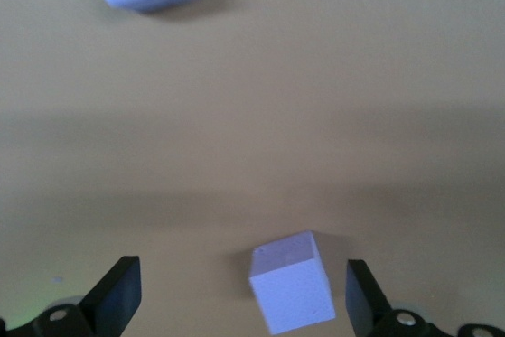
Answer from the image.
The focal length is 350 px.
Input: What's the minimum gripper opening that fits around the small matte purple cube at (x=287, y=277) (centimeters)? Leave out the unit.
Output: 6
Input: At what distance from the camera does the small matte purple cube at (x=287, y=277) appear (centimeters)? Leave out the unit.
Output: 29
